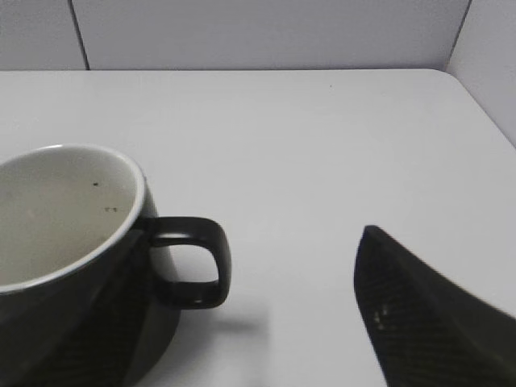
Give the depth of the mug relative to the camera. -> approximately 3.1 inches
To get my fingers lined up with the mug, which way and how far do I move sideways? -> left 1.3 inches
